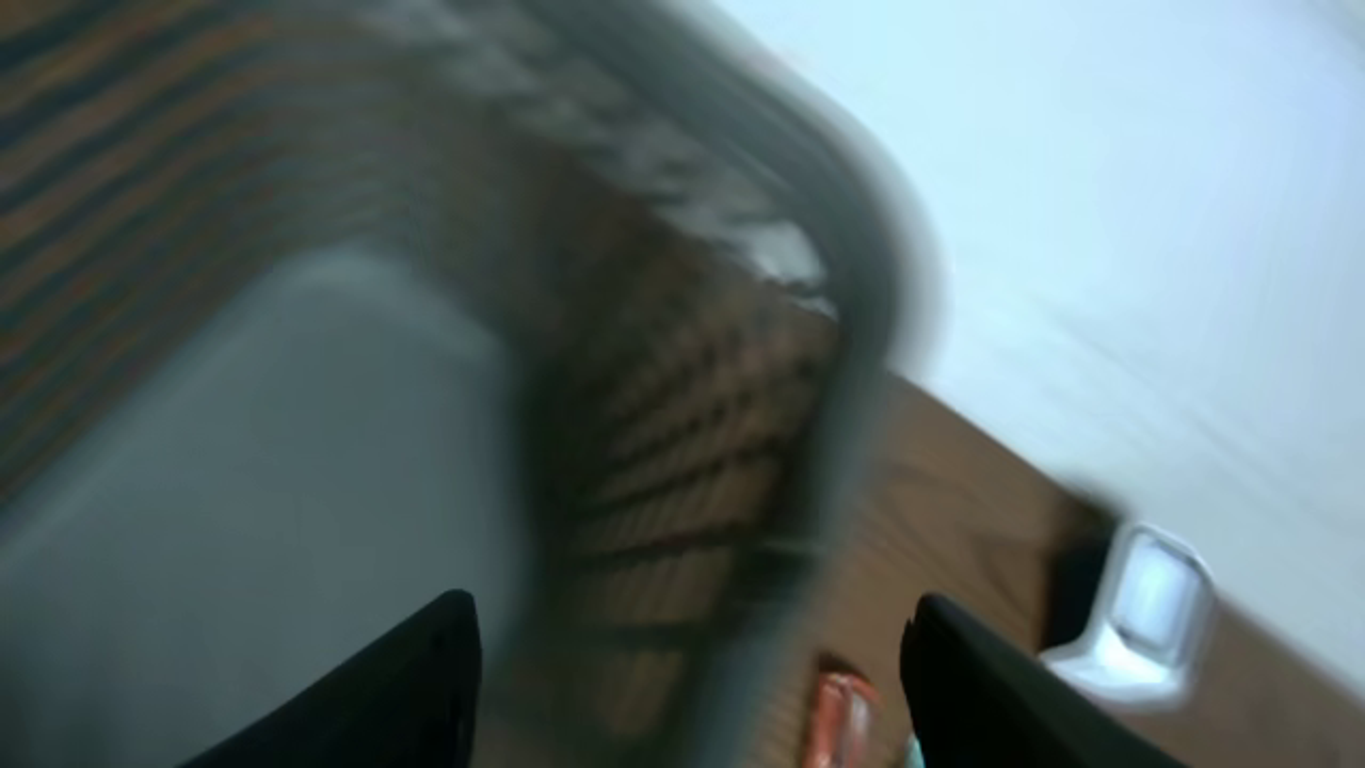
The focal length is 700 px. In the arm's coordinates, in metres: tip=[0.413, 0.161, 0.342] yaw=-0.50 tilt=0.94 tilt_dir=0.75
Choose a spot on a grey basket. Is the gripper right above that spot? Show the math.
Grey basket: at (448, 289)
Where the gripper would land: (444, 670)
Gap right in the image ≈ -0.030 m
Gap up in the image ≈ 0.208 m
Image right, in the arm's axes = (cos(yaw), sin(yaw)) = (cos(-0.50), sin(-0.50)) = (0.878, -0.479)
Image up, in the arm's axes = (-sin(yaw), cos(yaw)) = (0.479, 0.878)
Move = gap right × image right + gap up × image up = -0.030 × (0.878, -0.479) + 0.208 × (0.479, 0.878) = (0.073, 0.197) m
New position = tip + move = (0.413, 0.161) + (0.073, 0.197) = (0.486, 0.358) m
Distance to move = √(0.073² + 0.197²) = 0.210 m
Lined up (within 0.02 m)? 0.210 ≥ 0.02, so no
